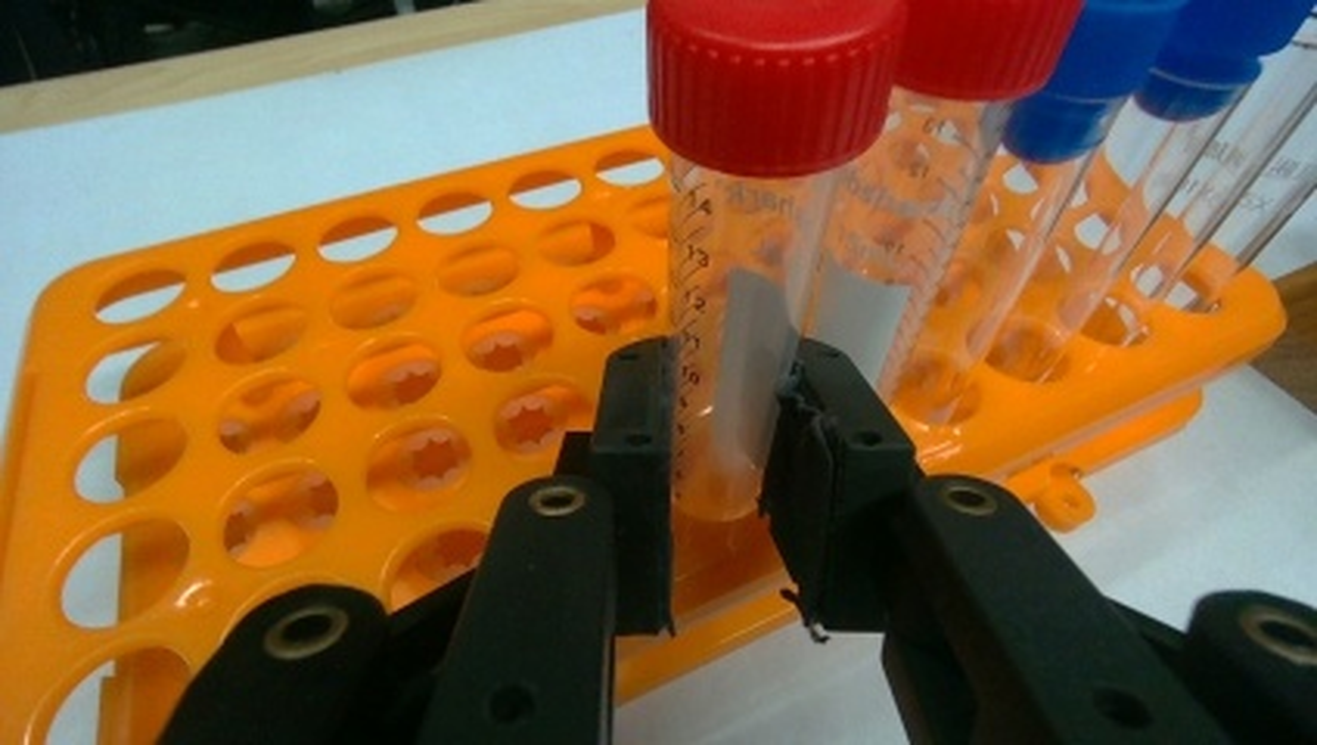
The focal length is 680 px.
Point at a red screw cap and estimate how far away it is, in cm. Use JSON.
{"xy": [771, 69], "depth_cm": 4.4}
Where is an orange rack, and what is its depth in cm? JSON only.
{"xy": [309, 374], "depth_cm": 12.9}
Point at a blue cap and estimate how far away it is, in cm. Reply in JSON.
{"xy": [1178, 88], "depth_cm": 8.5}
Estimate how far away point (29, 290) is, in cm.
21.2
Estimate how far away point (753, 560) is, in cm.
9.3
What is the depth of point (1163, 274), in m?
0.13
